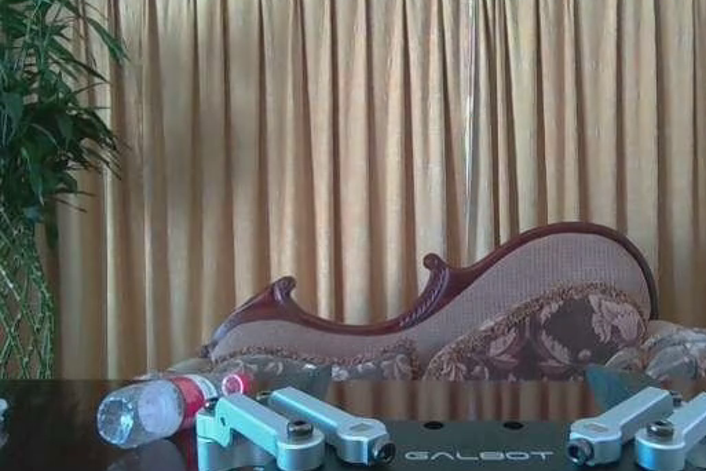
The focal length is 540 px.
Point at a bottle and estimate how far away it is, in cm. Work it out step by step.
Location: (142, 412)
Endpoints: (153, 380), (170, 435)
Apparent span = √((170 - 153)² + (435 - 380)²) = 58 px
Physical span ≈ 6.3 cm
Depth = focal length × physical span / apparent span = 540 × 6.3 / 58 = 58.7 cm
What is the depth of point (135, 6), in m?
2.602
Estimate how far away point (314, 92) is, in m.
2.564
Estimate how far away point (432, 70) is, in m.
2.516
